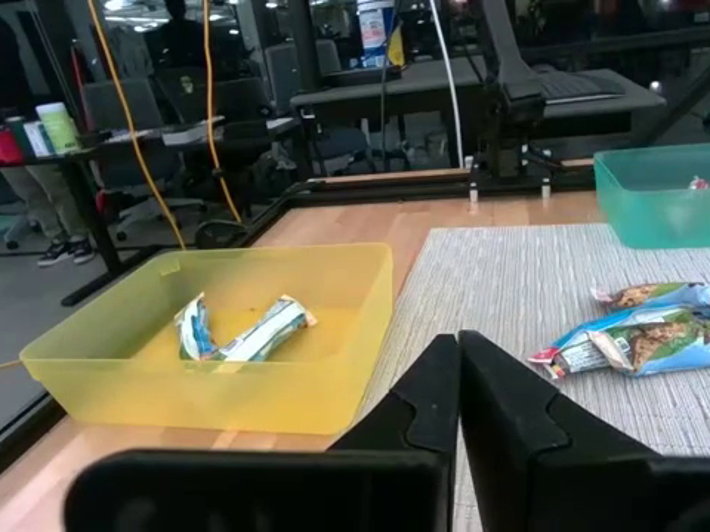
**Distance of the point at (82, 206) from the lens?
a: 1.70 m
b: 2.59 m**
b

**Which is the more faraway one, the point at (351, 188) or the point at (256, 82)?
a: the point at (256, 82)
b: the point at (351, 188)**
a

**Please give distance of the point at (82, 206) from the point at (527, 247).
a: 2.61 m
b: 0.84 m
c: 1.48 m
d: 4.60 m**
a

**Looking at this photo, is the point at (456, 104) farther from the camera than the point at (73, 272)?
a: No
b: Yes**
a

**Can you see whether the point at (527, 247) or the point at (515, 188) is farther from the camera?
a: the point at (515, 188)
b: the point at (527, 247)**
a

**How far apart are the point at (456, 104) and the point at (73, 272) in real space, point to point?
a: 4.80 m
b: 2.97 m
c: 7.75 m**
b

